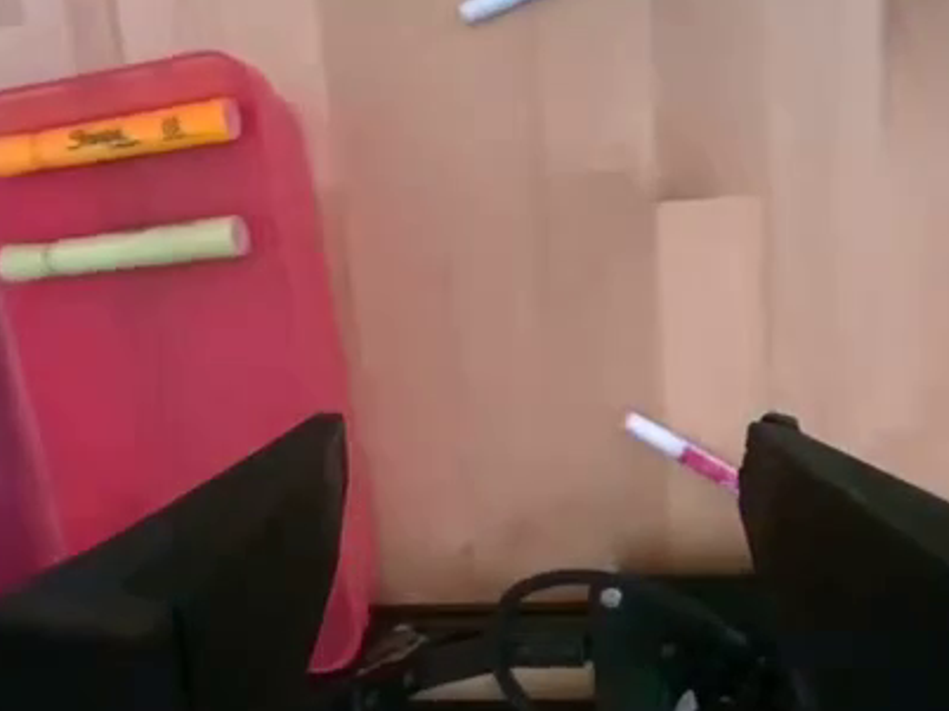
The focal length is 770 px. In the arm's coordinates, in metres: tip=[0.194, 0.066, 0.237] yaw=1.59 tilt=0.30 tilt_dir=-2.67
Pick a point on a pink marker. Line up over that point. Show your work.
Pink marker: at (650, 433)
Going straight down, the gripper lands at: (565, 329)
Gap right in the image ≈ 0.037 m
Gap up in the image ≈ -0.046 m
Image right, in the arm's axes = (cos(yaw), sin(yaw)) = (cos(1.59), sin(1.59)) = (-0.019, 1.000)
Image up, in the arm's axes = (-sin(yaw), cos(yaw)) = (-1.000, -0.019)
Move = gap right × image right + gap up × image up = 0.037 × (-0.019, 1.000) + (-0.046) × (-1.000, -0.019) = (0.045, 0.038) m
New position = tip + move = (0.194, 0.066) + (0.045, 0.038) = (0.239, 0.104) m
Length of the move = √(0.045² + 0.038²) = 0.059 m
Lined up before the move (within 0.02 m)? 0.059 ≥ 0.02, so no
